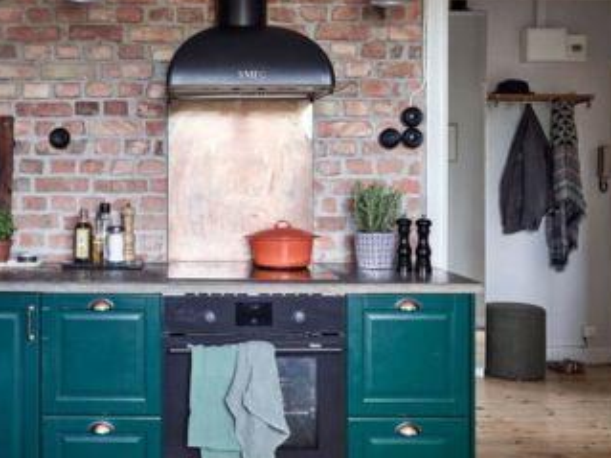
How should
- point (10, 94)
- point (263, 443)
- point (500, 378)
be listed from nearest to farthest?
point (263, 443)
point (10, 94)
point (500, 378)

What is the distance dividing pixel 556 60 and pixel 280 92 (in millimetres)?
3287

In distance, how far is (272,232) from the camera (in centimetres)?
313

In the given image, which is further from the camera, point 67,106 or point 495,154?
point 495,154

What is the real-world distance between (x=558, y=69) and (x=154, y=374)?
14.1ft

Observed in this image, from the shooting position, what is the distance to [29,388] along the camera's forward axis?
2764 millimetres

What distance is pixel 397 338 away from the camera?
286 centimetres

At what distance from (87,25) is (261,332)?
1572 mm

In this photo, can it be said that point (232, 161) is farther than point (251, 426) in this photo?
Yes

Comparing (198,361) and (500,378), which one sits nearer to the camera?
(198,361)

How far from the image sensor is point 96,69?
11.1 ft

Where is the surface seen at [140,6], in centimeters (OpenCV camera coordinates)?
(-71, -96, 339)

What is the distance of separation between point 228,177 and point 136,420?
1.15m

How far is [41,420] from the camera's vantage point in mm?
2770

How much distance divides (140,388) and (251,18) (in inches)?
59.2

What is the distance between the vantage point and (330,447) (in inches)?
112

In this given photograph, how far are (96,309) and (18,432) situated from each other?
1.69 feet

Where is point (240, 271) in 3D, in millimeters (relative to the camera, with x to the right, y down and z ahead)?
(-259, 166, 3145)

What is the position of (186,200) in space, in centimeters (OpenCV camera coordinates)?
(-52, -12, 344)

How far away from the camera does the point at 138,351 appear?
2.79 meters

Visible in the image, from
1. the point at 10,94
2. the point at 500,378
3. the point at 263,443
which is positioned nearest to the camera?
the point at 263,443

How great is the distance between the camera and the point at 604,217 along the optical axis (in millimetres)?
6038

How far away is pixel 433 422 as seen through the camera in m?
2.88
